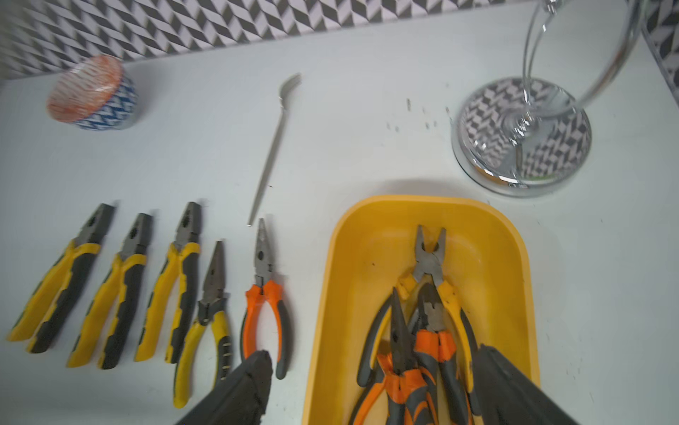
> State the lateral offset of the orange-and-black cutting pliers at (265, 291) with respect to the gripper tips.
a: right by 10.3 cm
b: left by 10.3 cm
b
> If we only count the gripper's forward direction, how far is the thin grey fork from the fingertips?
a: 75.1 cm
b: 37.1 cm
b
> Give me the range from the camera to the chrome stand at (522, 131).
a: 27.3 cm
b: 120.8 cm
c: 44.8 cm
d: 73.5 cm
a
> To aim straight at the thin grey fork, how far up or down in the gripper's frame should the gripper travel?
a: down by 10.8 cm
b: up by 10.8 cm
b
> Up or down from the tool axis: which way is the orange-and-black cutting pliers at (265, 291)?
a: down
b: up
a
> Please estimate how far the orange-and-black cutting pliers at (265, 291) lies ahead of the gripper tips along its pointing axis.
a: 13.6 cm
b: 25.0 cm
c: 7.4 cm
a
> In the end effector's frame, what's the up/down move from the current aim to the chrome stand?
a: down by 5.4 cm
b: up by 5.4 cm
b
